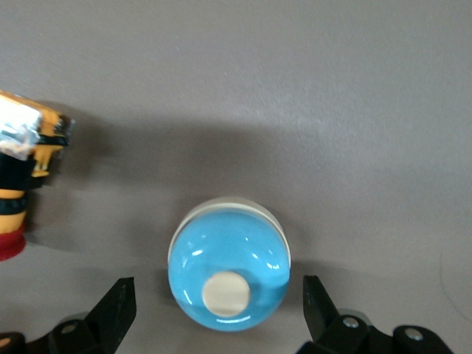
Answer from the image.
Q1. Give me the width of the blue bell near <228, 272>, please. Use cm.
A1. 5.5 centimetres

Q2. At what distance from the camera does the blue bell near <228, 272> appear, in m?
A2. 0.118 metres

